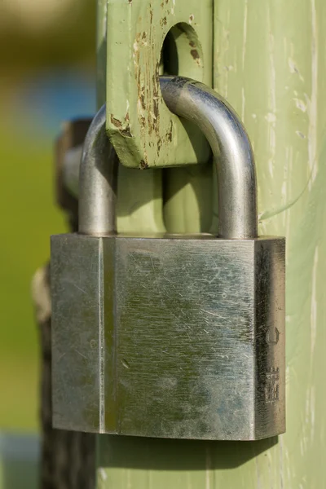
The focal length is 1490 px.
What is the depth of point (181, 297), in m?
0.361
